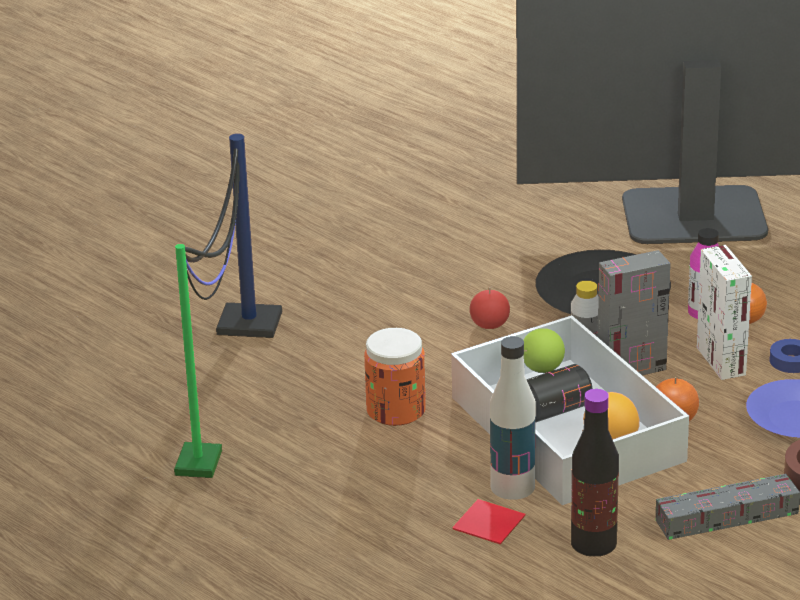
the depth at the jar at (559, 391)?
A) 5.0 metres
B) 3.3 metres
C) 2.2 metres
B)
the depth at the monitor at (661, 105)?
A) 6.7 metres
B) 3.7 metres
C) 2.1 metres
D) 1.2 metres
B)
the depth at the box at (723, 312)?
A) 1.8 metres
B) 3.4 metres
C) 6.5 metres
B)
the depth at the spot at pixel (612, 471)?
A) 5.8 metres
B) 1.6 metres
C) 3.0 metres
C)
